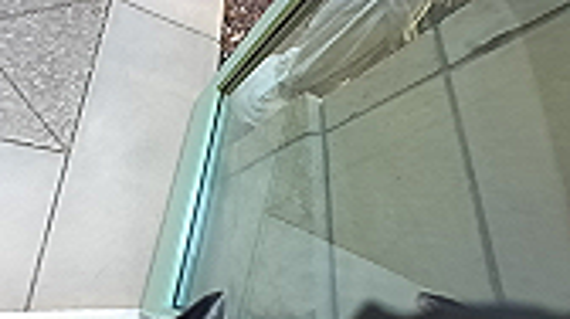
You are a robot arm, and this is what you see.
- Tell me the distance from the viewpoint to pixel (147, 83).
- That's 45.1 in.
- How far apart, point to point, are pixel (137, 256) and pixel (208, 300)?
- They're about 39.7 in apart.
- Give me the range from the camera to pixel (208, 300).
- It's roughly 4.8 in from the lens.
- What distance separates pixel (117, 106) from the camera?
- Approximately 42.2 in.
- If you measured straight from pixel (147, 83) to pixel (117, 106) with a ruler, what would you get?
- That's roughly 5.7 in.
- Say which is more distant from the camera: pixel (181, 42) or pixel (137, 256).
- pixel (181, 42)
